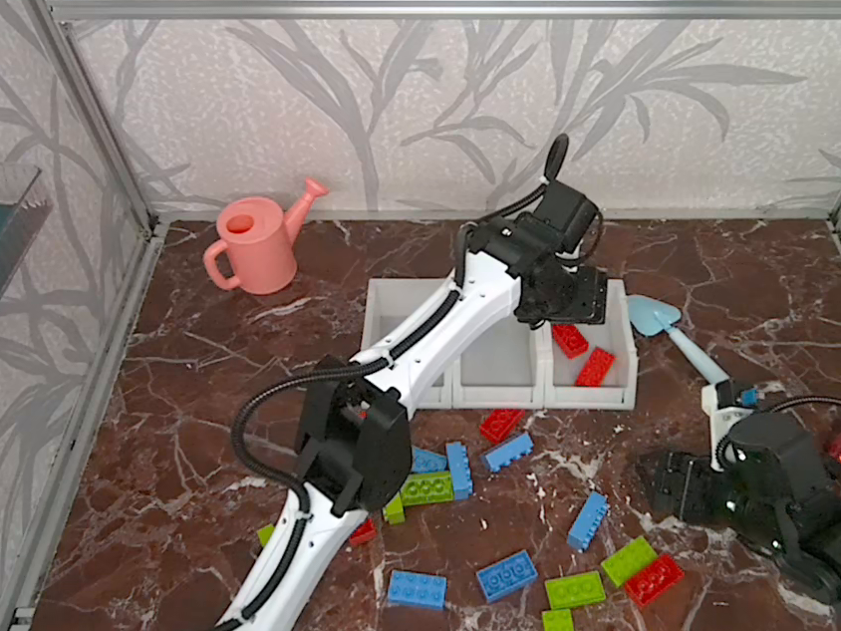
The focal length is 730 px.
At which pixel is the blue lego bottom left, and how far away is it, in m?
(406, 588), 0.835 m
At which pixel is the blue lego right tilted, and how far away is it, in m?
(594, 509), 0.879 m
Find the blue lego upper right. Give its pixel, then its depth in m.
(522, 446), 0.938 m
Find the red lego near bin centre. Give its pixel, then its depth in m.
(499, 426), 0.960 m
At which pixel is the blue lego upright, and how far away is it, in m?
(456, 457), 0.935 m
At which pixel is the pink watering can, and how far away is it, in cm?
(260, 240), 105.6 cm
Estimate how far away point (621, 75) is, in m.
1.075
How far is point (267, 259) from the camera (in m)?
1.093
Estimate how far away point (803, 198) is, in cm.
125.3
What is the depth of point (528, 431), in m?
0.980
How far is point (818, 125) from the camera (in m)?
1.142
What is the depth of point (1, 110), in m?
0.914
